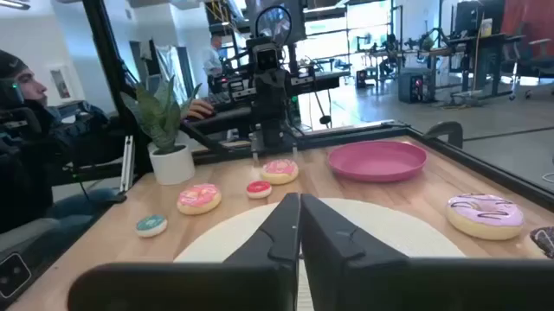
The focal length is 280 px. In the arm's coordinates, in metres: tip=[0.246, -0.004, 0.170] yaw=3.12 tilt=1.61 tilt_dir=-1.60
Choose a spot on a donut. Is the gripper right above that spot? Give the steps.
Donut: at (483, 215)
Going straight down, the gripper lands: below the picture
Error right in the picture ≈ 0.229 m
Error up in the picture ≈ 0.208 m
Picture right, in the arm's axes = (cos(yaw), sin(yaw)) = (cos(3.12), sin(3.12)) = (-1.000, 0.022)
Picture up, in the arm's axes = (-sin(yaw), cos(yaw)) = (-0.022, -1.000)
Move = error right · picture right + error up · picture up = 0.229 · (-1.000, 0.022) + 0.208 · (-0.022, -1.000) = (-0.234, -0.203) m
Goal = tip + move = (0.246, -0.004) + (-0.234, -0.203) = (0.012, -0.207) m
Length of the move = √((-0.234)² + (-0.203)²) = 0.310 m
Lined up (within 0.02 m)? 0.310 ≥ 0.02, so no
